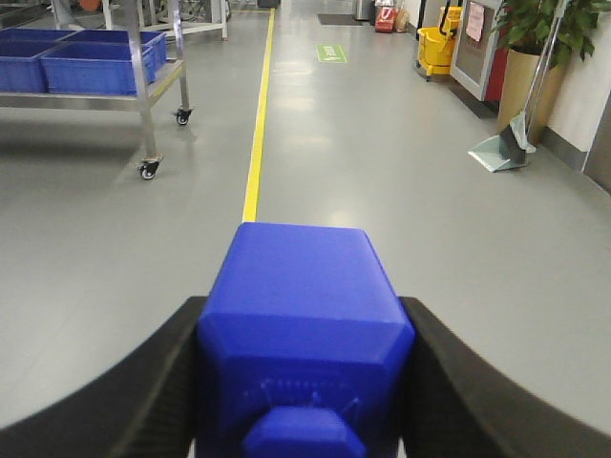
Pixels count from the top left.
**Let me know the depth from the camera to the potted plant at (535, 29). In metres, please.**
approximately 2.454 m

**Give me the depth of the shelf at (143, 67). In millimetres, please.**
approximately 2062 mm

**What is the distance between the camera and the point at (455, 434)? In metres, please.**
approximately 0.074 m

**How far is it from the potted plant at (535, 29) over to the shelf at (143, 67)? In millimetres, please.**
approximately 1948 mm

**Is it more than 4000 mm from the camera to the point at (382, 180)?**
no

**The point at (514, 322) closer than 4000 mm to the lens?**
yes

